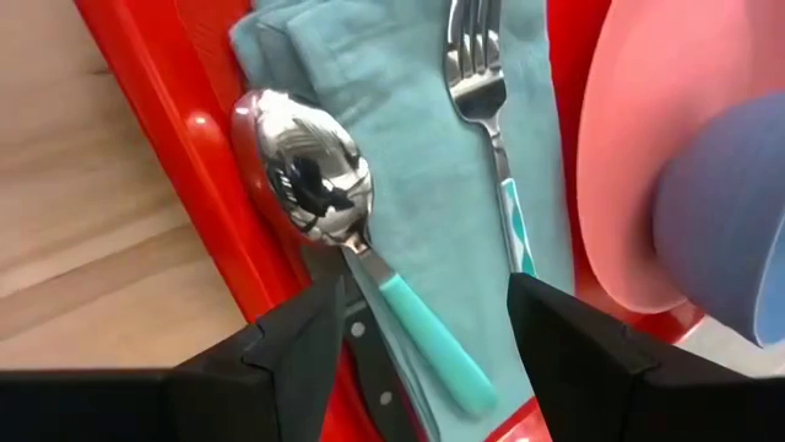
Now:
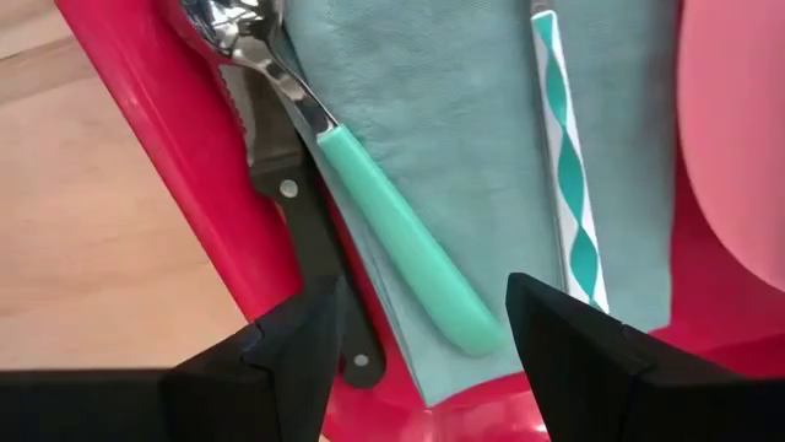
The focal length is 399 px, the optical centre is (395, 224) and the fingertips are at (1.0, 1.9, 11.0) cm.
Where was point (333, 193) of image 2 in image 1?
[378, 321]
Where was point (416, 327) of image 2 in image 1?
[438, 402]
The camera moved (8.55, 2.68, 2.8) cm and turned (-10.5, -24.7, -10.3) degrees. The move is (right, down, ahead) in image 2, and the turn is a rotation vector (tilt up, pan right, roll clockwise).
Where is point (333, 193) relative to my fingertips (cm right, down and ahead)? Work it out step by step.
In image 1: (378, 321)
Lens distortion: small
With the camera's turn undone = (378, 321) rotated by (10.5, 24.7, 10.3) degrees = (544, 261)
Disparity in x = 544 - 333 = 211 px
Pixels from centre = 544 - 395 = 149 px
Depth = (focal length * move right - pixels from centre * move ahead) / disparity = (399 * 8.55 - 149 * 2.8) / 211 = (3411.45 - 417.2) / 211 = 2994.25 / 211 = 14.2 cm
Right of the camera = (x - centre x) * depth / focal length = (333 - 395) * 14.2 / 399 = -2.2 cm
Down from the camera = (y - centre y) * depth / focal length = (193 - 224) * 14.2 / 399 = -1.1 cm
Offset = (right, down, depth) - fingertips = (-2.2, -1.1, 14.2) - (1.0, 1.9, 11.0) = (-3.2, -3.0, 3.2) cm
Between the fingers? no
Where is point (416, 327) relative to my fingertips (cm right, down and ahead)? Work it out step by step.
In image 1: (438, 402)
Lens distortion: small
With the camera's turn undone = (438, 402) rotated by (10.5, 24.7, 10.3) degrees = (592, 358)
Disparity in x = 592 - 416 = 176 px
Pixels from centre = 592 - 395 = 197 px
Depth = (focal length * move right - pixels from centre * move ahead) / disparity = (399 * 8.55 - 197 * 2.8) / 176 = (3411.45 - 551.6) / 176 = 2859.85 / 176 = 16.2 cm
Right of the camera = (x - centre x) * depth / focal length = (416 - 395) * 16.2 / 399 = 0.9 cm
Down from the camera = (y - centre y) * depth / focal length = (327 - 224) * 16.2 / 399 = 4.2 cm
Offset = (right, down, depth) - fingertips = (0.9, 4.2, 16.2) - (1.0, 1.9, 11.0) = (-0.1, 2.3, 5.2) cm
Between the fingers? no
